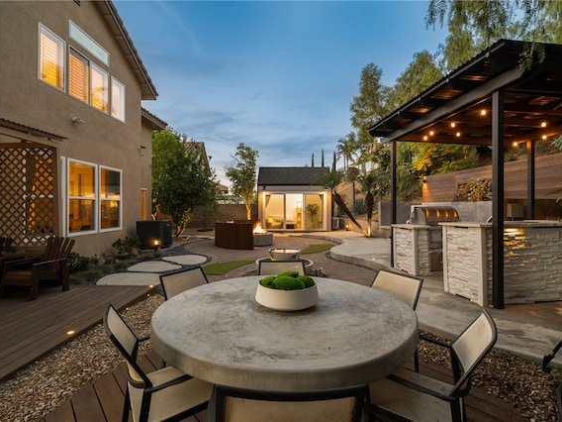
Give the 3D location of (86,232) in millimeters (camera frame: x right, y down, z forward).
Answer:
(-4421, 487, 6714)

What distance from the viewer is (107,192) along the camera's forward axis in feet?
25.1

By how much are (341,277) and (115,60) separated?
8.09 meters

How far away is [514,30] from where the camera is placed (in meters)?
2.57

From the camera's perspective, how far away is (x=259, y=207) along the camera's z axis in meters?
16.9

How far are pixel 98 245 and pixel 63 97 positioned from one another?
3319 mm

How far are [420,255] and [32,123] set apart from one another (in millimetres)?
7509

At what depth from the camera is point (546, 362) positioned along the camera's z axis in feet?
7.82

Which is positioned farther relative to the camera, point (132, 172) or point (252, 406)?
point (132, 172)

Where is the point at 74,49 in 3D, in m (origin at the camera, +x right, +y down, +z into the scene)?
(-4.53, -3.55, 6.48)

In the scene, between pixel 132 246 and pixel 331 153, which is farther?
pixel 331 153

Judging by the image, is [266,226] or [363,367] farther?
[266,226]

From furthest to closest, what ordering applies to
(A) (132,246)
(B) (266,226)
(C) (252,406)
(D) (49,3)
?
(B) (266,226), (A) (132,246), (D) (49,3), (C) (252,406)

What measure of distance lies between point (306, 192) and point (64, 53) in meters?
12.4

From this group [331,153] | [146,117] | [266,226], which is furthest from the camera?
[331,153]

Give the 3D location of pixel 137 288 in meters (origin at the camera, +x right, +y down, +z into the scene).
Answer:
(-2.33, 1.26, 4.79)

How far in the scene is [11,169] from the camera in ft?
16.9

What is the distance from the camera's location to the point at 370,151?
72.7 ft

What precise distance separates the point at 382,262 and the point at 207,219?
466 inches

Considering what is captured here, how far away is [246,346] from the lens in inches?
53.4

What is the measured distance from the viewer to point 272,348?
1336mm

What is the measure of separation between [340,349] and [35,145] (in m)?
6.15

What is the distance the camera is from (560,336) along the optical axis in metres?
2.87
